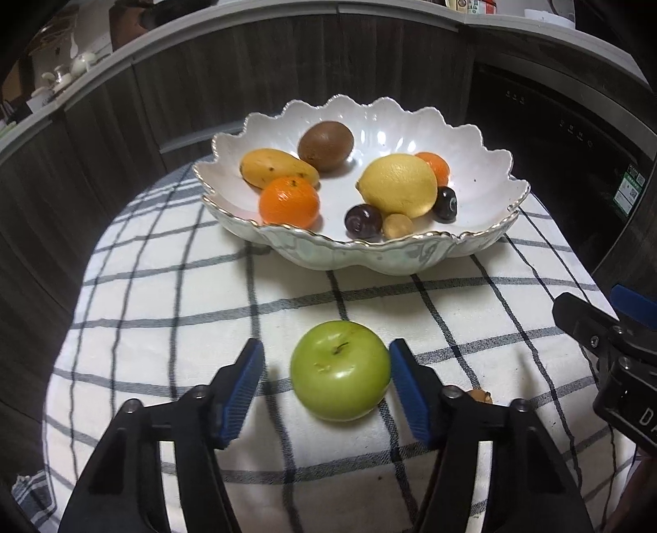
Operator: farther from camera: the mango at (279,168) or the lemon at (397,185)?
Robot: The mango.
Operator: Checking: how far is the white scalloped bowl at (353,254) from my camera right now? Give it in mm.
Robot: 123 mm.
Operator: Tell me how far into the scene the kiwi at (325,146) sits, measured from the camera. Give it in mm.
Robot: 224 mm.
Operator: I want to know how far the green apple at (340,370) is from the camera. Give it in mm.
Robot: 98 mm.
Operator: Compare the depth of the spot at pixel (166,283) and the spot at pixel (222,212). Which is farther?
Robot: The spot at pixel (166,283).
